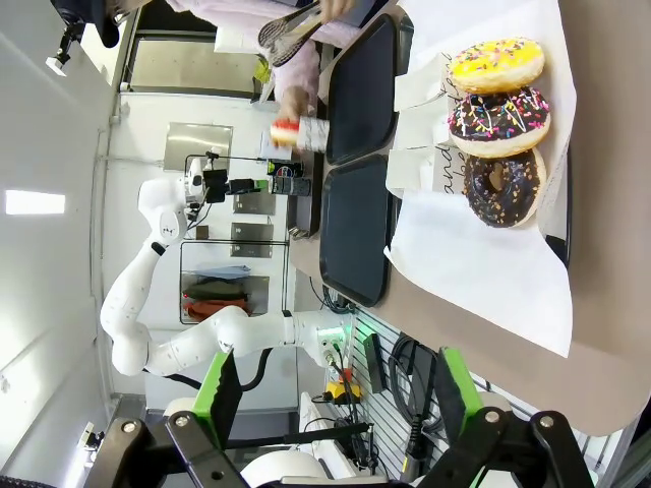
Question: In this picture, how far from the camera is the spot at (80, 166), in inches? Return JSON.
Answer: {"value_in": 84.7}

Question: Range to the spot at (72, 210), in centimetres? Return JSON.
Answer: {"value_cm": 210.4}

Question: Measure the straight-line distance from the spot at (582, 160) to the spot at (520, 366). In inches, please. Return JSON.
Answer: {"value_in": 8.1}

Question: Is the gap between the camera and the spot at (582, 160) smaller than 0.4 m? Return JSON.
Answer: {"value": true}

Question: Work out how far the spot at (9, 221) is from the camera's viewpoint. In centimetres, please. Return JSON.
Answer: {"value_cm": 136.2}

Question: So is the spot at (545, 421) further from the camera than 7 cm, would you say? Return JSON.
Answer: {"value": true}

